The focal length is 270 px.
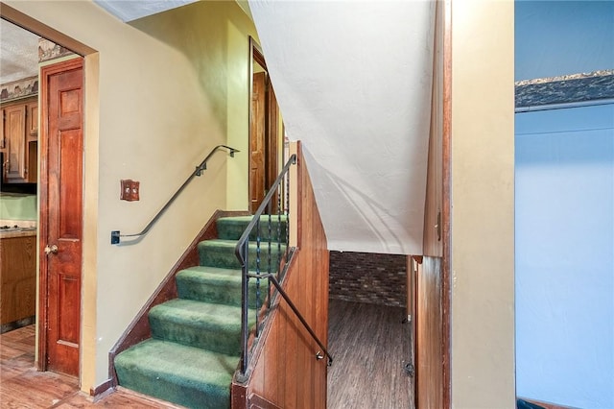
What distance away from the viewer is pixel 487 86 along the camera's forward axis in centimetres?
80

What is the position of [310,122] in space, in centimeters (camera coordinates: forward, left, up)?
(181, -2, 54)

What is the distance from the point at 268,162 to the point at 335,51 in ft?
9.40

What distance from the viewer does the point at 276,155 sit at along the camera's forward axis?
4348 millimetres

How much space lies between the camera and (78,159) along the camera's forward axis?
1807 millimetres

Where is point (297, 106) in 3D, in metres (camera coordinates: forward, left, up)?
(1.76, 0.06, 0.63)

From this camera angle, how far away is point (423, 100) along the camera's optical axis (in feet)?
4.88

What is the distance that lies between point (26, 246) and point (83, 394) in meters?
2.25

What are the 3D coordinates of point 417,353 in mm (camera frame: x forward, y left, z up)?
(2943, -1195, -1609)

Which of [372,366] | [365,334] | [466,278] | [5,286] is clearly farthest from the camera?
[365,334]

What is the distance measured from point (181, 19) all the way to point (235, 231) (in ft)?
6.29

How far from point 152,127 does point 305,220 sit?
1.35 metres

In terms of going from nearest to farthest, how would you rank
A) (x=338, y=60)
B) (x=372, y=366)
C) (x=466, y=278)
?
1. (x=466, y=278)
2. (x=338, y=60)
3. (x=372, y=366)

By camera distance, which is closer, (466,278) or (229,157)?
(466,278)

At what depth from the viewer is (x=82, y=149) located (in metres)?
1.78

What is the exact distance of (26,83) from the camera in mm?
2980

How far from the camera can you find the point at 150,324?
197 centimetres

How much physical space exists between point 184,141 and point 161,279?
3.84 ft

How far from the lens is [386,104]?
5.16 ft

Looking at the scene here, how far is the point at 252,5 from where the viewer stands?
1460mm

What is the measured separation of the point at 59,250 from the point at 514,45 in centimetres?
265

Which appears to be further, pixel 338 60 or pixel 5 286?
pixel 5 286

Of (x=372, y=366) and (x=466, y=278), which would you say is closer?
(x=466, y=278)
